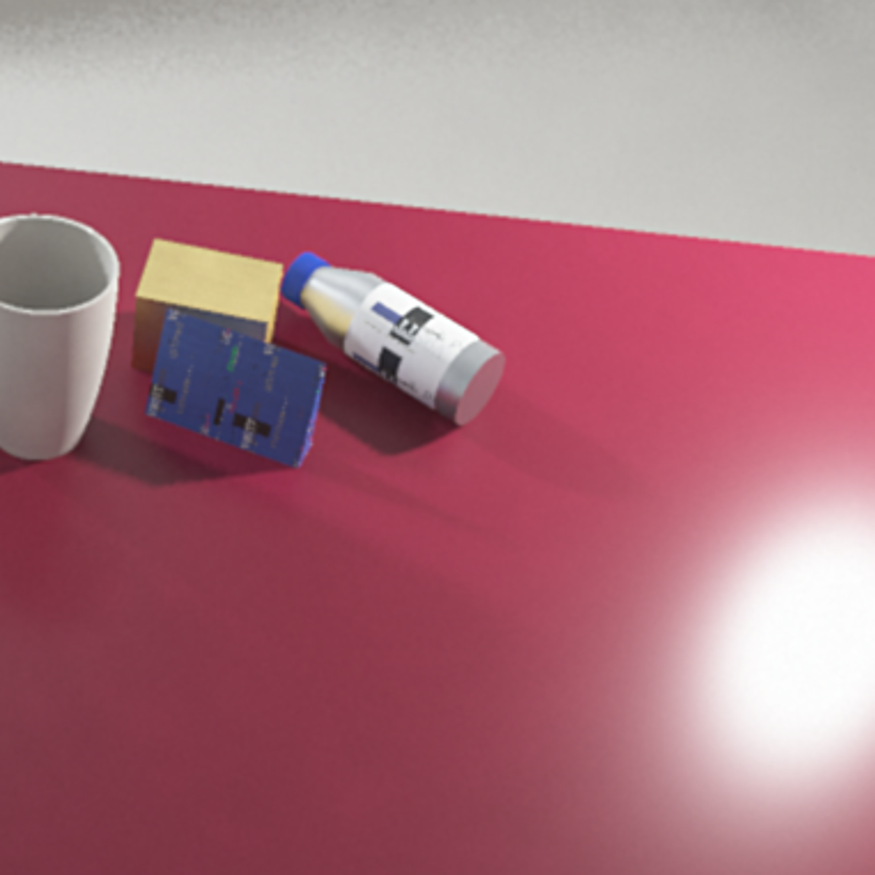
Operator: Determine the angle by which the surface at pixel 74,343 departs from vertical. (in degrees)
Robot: About 2 degrees
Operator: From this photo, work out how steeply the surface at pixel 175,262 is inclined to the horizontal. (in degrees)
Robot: About 0 degrees
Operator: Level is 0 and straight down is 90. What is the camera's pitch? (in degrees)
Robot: About 43 degrees
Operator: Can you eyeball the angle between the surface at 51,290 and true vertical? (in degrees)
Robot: About 5 degrees
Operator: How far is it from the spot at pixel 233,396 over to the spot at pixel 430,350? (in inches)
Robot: About 4 inches
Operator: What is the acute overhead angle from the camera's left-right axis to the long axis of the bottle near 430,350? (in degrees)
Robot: About 35 degrees
